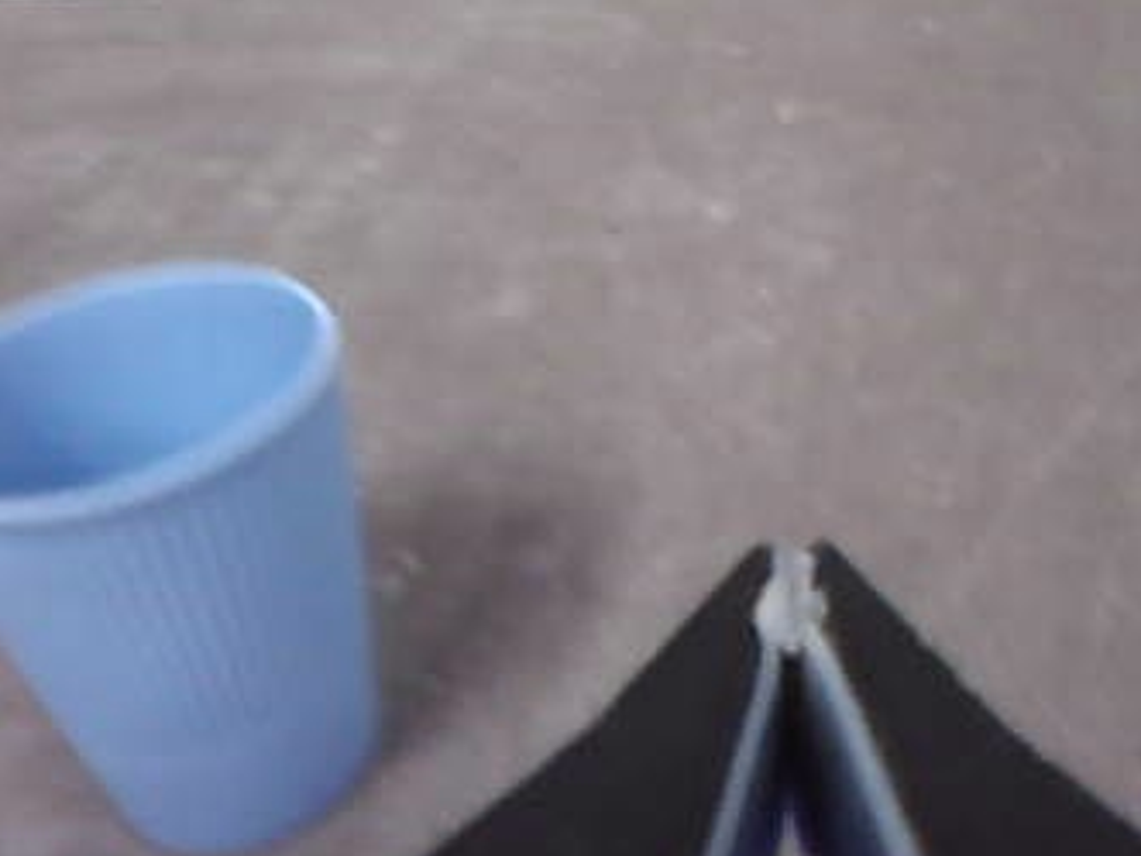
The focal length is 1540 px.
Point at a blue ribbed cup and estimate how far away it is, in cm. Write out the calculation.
Location: (122, 452)
Endpoints: (39, 300), (365, 761)
Size in pixels = √((365 - 39)² + (761 - 300)²) = 565 px
Real size ≈ 12.0 cm
Distance from the camera = focal length × real size / size in pixels = 1540 × 12.0 / 565 = 32.7 cm
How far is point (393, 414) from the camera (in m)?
0.463
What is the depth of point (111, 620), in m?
0.282
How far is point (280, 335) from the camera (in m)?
0.325
